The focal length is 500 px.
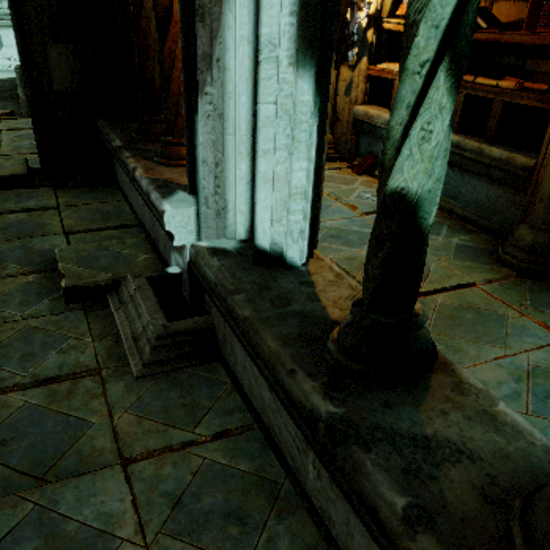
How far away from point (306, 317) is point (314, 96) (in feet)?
3.32

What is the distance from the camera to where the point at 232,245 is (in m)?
2.98

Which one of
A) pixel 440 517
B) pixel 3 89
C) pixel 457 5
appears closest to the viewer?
pixel 440 517

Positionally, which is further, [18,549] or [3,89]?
[3,89]

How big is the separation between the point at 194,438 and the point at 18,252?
292 cm

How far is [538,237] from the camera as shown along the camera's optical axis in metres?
4.54

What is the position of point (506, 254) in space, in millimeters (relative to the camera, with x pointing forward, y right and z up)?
(4742, 2132, 160)

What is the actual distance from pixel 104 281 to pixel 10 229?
192 centimetres

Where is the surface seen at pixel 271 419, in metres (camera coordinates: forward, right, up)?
(2.54, -0.02, -0.76)

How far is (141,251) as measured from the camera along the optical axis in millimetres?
4345

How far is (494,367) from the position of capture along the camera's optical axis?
132 inches

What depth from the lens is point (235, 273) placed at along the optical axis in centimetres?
264

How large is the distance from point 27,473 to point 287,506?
1.28 m

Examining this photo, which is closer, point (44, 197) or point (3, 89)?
point (44, 197)

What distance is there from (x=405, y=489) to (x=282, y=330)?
0.91m

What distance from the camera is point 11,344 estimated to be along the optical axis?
3.25m

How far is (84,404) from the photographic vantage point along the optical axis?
2.81m

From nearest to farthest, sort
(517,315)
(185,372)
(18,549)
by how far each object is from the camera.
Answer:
(18,549), (185,372), (517,315)

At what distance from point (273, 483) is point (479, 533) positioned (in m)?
1.24

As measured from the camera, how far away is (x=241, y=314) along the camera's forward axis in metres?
2.30

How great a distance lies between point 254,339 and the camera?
216cm

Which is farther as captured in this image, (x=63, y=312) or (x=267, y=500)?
(x=63, y=312)

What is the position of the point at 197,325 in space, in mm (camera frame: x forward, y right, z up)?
(3222, -500, -340)
